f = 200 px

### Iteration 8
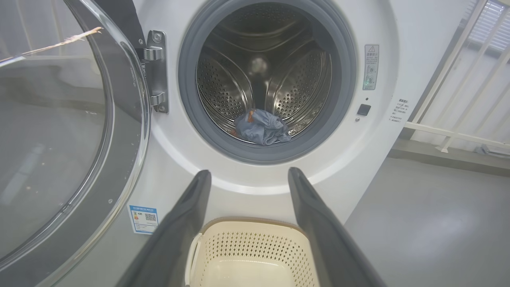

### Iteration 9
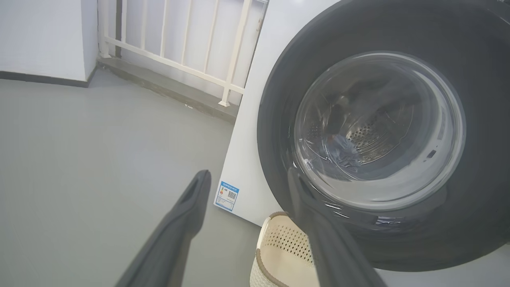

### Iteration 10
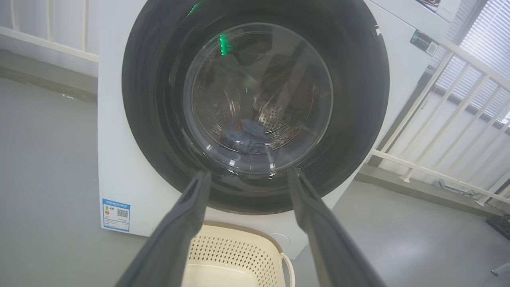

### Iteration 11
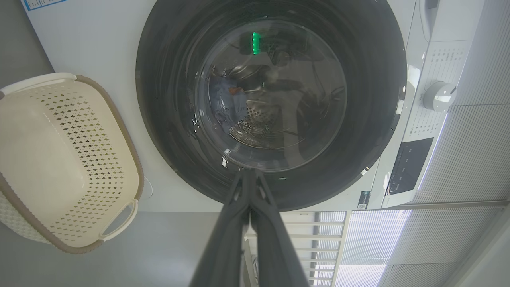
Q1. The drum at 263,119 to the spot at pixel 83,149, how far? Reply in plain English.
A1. The vector from the drum at 263,119 to the spot at pixel 83,149 has a length of 41.3 centimetres.

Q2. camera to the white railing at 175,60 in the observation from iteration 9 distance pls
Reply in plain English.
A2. The distance from the camera to the white railing at 175,60 in the observation from iteration 9 comes out to 131.7 centimetres.

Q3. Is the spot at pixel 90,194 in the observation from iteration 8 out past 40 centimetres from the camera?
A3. no

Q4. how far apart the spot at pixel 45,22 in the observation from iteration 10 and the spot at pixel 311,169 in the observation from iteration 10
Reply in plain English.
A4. A straight line from the spot at pixel 45,22 in the observation from iteration 10 to the spot at pixel 311,169 in the observation from iteration 10 would be 136.5 centimetres long.

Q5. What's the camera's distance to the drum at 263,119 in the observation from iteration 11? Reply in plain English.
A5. Relative to the camera, the drum at 263,119 in the observation from iteration 11 sits at a depth of 42.4 centimetres.

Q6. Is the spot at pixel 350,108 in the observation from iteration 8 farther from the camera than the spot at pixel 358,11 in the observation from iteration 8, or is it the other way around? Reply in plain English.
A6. For the spot at pixel 350,108 in the observation from iteration 8 versus the spot at pixel 358,11 in the observation from iteration 8, the deeper object is the spot at pixel 350,108 in the observation from iteration 8.

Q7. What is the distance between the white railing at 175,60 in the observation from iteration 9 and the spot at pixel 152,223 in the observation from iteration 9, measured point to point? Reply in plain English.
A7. The white railing at 175,60 in the observation from iteration 9 and the spot at pixel 152,223 in the observation from iteration 9 are 112.0 centimetres apart.

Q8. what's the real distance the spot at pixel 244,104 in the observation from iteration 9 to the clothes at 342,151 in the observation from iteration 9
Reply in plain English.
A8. The real-world distance between the spot at pixel 244,104 in the observation from iteration 9 and the clothes at 342,151 in the observation from iteration 9 is approximately 29.6 centimetres.

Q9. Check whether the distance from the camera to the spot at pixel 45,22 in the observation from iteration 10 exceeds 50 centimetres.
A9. yes

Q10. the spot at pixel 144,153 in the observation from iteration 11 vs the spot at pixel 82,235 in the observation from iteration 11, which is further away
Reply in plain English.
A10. Of the spot at pixel 144,153 in the observation from iteration 11 and the spot at pixel 82,235 in the observation from iteration 11, the one farther from the camera is the spot at pixel 144,153 in the observation from iteration 11.

